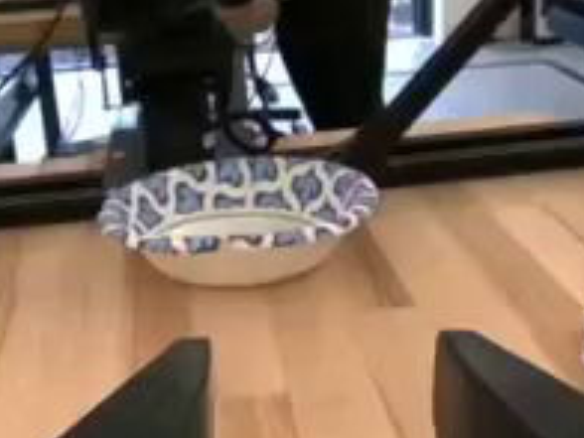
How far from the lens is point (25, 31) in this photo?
2.05m

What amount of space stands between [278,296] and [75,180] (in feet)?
0.94

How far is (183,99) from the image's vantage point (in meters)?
0.74

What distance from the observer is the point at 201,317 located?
22.66 inches

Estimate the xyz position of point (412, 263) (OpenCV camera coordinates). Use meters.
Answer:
(0.076, 0.029, 0.633)

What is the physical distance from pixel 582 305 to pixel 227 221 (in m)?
0.26

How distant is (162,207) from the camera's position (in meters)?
0.69

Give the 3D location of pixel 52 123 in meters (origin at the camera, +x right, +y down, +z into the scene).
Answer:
(-0.840, -0.332, 3.304)

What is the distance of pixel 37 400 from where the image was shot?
489mm

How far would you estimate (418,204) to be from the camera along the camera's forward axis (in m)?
0.74

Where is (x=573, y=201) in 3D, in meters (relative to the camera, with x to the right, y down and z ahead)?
(0.206, -0.013, 0.727)

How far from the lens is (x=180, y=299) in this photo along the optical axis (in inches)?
23.66

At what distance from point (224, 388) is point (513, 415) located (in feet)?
1.37

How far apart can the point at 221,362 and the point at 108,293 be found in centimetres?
12.5

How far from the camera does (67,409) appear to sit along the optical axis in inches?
18.93

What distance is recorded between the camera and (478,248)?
649mm
